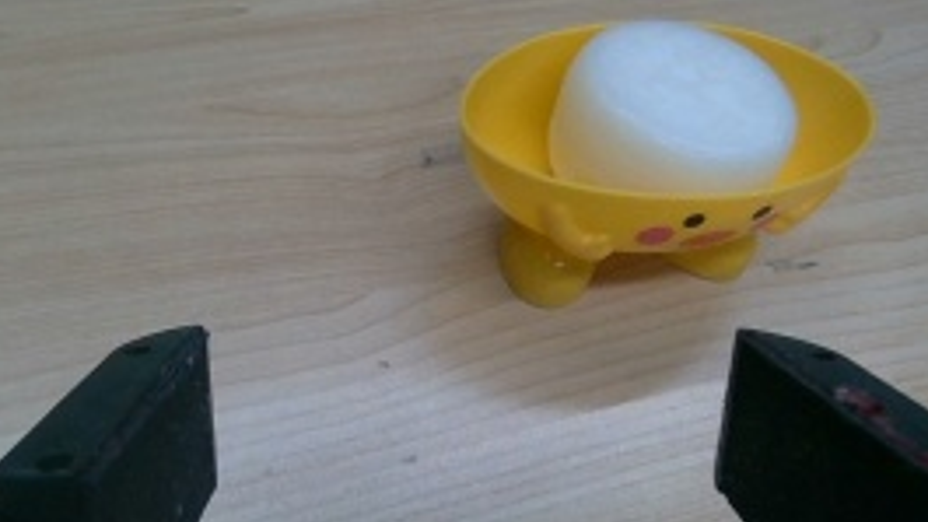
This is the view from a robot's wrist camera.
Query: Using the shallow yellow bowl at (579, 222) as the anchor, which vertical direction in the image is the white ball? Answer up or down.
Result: Up
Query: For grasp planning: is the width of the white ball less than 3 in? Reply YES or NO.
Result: YES
